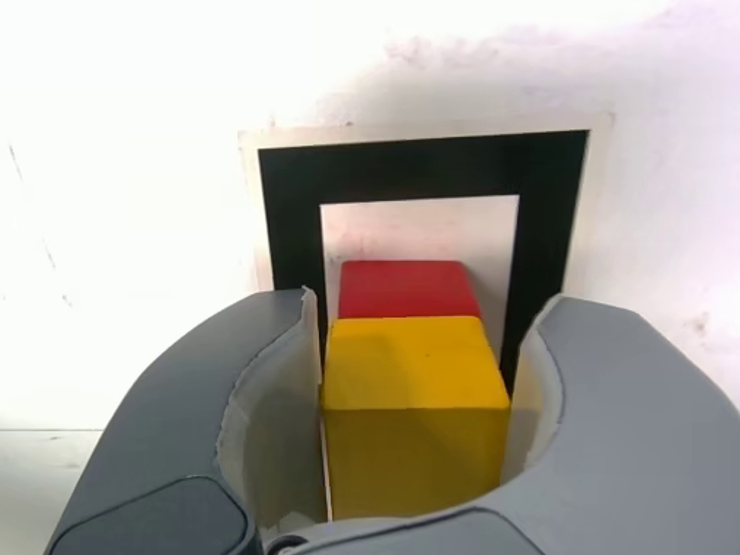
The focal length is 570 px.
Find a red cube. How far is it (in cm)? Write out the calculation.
Position in the image: (376, 289)
Edge pixels: (340, 289), (471, 289)
Apparent span = 471 − 340 = 131 px
True span ≈ 3.9 cm
Distance from the camera = focal length × true span / apparent span = 570 × 3.9 / 131 = 17.0 cm
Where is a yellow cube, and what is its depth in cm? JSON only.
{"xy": [415, 396], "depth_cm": 12.1}
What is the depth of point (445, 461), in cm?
12.4
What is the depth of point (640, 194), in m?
0.172
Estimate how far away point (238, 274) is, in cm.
19.7
